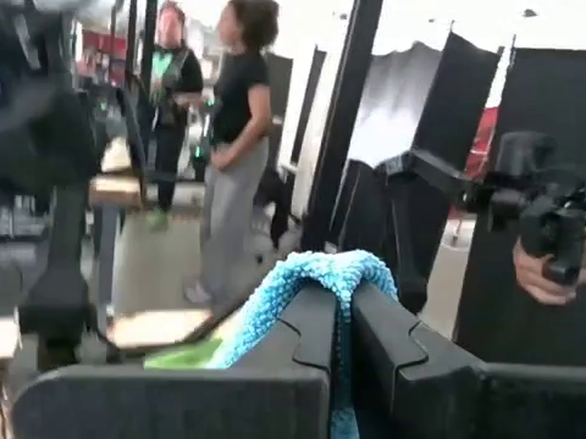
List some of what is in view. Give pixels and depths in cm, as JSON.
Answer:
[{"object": "teal towel", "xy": [325, 274], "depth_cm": 10.0}]

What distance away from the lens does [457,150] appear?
2171mm

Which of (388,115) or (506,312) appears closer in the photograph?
(506,312)

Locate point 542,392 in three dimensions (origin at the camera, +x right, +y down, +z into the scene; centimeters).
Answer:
(2.2, 1.5, 3.4)

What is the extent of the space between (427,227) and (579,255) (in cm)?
188.4

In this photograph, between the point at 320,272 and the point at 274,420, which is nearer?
the point at 274,420

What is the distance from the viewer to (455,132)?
6.987ft

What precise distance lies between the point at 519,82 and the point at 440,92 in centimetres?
40.4

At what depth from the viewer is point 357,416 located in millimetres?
85

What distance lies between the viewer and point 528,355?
5.844ft

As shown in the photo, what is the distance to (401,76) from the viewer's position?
282.7cm

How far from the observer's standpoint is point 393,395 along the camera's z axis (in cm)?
6.2

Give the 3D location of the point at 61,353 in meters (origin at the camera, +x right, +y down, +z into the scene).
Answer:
(-0.318, 0.184, 0.546)

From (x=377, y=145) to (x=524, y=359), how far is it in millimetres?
1823

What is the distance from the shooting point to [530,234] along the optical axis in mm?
507

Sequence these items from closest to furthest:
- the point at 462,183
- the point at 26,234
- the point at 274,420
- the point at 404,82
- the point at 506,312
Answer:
1. the point at 274,420
2. the point at 462,183
3. the point at 506,312
4. the point at 26,234
5. the point at 404,82

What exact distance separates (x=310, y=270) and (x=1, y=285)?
226.4 cm

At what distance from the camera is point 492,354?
199.7 cm
